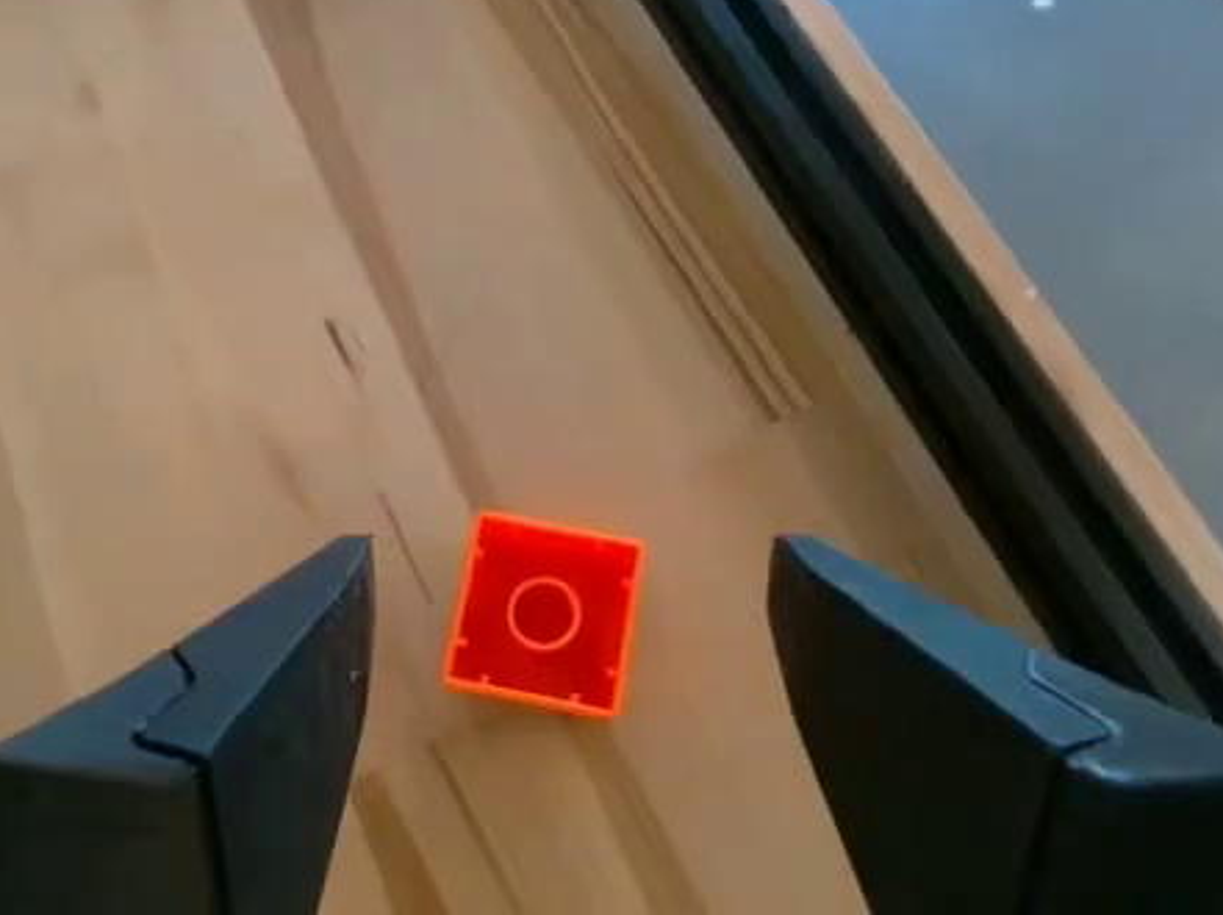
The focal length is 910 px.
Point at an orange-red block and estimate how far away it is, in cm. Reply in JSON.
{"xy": [550, 586], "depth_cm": 16.5}
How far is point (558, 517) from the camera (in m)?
0.193
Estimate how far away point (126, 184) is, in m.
0.222
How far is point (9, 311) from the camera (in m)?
0.209
